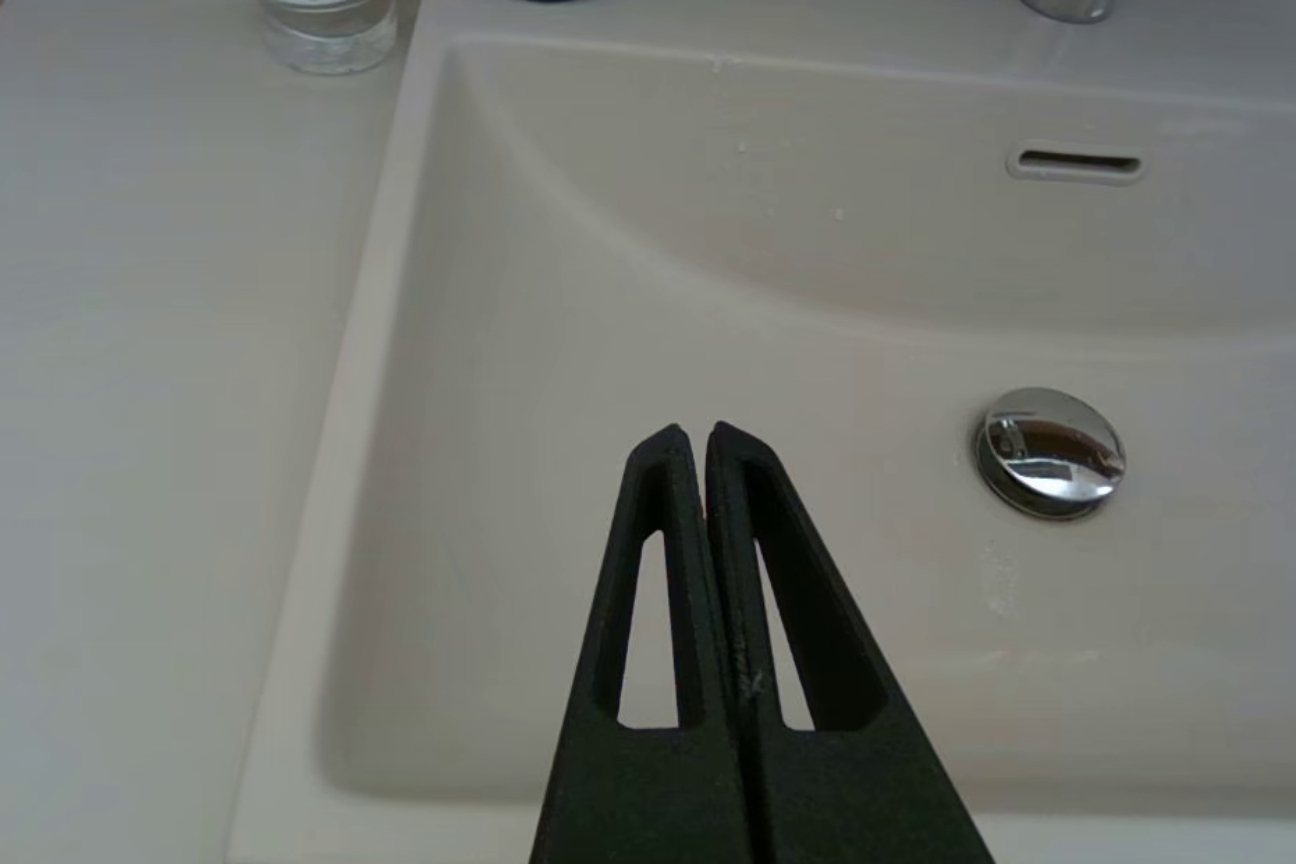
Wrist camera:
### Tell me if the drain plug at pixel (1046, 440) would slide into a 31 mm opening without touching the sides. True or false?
False

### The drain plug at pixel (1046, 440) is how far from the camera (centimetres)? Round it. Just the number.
43

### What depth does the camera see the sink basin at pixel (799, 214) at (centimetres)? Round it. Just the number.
45

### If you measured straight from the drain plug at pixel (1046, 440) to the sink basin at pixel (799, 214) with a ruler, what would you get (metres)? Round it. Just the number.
0.16

